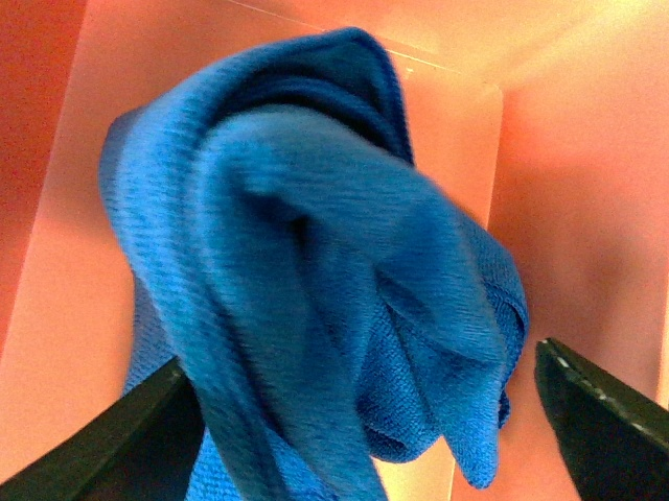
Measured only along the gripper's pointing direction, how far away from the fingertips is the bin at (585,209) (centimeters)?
Estimated 8.0 centimeters.

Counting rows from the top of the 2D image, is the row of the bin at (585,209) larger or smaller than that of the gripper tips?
The row number is smaller for the bin at (585,209).

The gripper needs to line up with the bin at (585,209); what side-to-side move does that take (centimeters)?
My estimate is 9.4 centimeters to the right.

